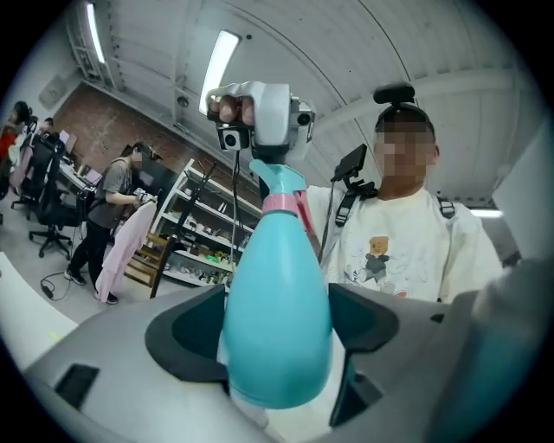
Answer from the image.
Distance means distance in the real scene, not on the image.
For the log: distance between the spot at (x=390, y=219) and the spot at (x=165, y=170)? No need to be exact.
Around 2.9 meters.
For the log: distance between the spot at (x=181, y=115) and the spot at (x=190, y=271)? No need to be exact.
Around 3.2 meters.
For the log: distance between the spot at (x=196, y=131) and the spot at (x=197, y=135)? No need to be exact.
Around 0.1 meters.
